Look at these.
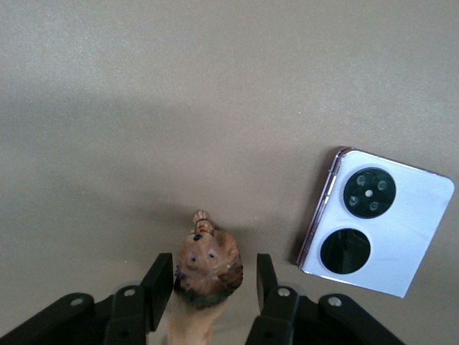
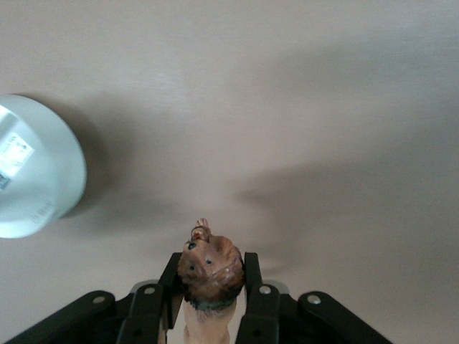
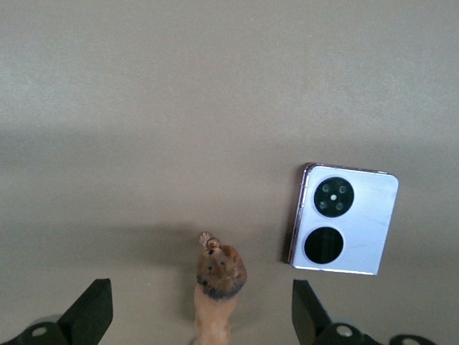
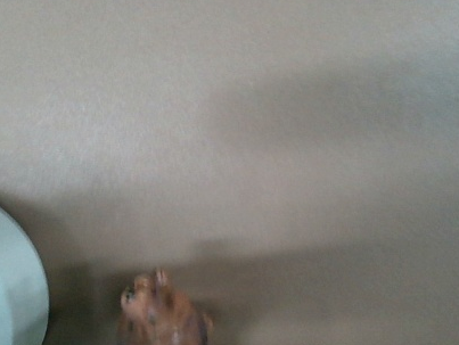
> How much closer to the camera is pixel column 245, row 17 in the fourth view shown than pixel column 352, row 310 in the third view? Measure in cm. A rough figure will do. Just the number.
7
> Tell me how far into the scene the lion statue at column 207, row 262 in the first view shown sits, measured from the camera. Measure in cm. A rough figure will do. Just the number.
11
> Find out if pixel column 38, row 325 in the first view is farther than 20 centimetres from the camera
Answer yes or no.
no
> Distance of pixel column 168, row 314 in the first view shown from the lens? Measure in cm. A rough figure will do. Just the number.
20
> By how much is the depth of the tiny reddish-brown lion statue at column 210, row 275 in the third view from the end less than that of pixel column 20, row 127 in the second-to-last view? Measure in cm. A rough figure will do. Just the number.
11
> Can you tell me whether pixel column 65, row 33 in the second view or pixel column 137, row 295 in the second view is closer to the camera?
pixel column 137, row 295 in the second view
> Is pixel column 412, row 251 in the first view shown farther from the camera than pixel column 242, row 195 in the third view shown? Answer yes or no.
no
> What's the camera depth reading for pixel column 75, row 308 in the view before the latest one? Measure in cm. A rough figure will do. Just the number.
12
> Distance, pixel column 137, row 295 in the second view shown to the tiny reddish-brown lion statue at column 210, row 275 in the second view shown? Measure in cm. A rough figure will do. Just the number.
3
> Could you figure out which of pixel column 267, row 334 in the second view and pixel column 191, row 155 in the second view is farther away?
pixel column 191, row 155 in the second view
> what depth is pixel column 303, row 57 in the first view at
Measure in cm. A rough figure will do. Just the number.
16
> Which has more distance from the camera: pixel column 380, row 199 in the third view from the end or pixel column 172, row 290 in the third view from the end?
pixel column 380, row 199 in the third view from the end
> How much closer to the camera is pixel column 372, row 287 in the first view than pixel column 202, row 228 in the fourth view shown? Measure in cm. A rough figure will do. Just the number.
3
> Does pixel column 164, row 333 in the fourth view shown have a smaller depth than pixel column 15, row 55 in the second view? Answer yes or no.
yes
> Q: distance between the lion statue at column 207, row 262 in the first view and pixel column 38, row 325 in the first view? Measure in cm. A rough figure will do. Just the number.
6
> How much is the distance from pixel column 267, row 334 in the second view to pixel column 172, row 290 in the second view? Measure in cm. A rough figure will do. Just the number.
6
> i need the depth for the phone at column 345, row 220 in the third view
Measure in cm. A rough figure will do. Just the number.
24
